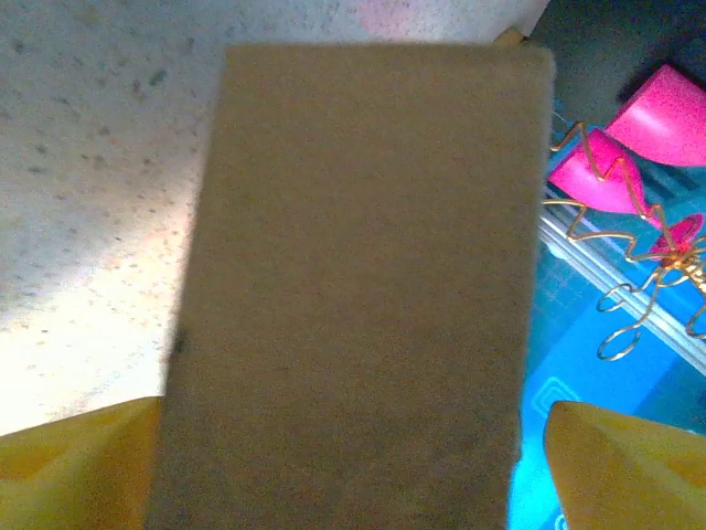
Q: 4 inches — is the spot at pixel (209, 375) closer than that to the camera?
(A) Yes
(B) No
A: (A)
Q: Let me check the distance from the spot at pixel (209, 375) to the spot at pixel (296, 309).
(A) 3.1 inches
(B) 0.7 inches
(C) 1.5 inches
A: (B)
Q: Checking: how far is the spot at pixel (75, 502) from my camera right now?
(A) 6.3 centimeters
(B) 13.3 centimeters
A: (A)
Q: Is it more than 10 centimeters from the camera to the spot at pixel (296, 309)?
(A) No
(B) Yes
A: (A)
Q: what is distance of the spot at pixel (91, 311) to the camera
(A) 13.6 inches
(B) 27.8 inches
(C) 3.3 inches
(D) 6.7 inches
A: (D)
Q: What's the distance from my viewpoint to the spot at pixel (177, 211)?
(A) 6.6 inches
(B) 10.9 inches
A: (A)
